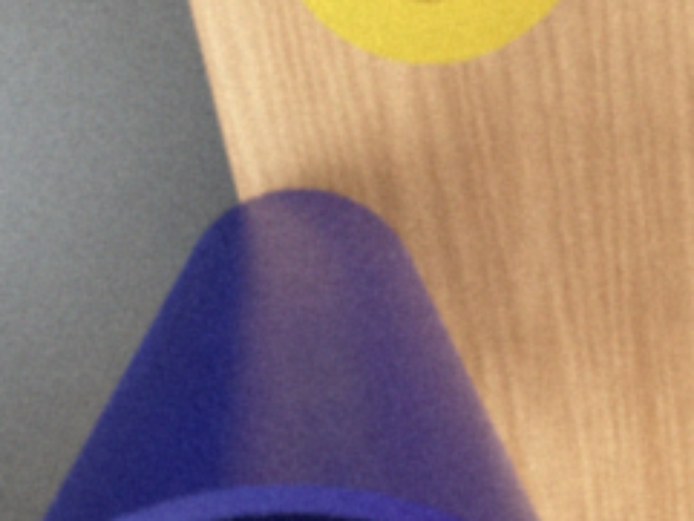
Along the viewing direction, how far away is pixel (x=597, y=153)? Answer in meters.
0.195
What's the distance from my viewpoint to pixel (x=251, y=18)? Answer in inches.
7.2
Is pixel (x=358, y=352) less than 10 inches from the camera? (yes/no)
Yes
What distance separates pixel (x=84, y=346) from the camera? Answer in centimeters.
20.9
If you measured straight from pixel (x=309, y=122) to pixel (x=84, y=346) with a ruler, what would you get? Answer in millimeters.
67
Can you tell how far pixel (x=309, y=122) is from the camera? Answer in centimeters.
19.1
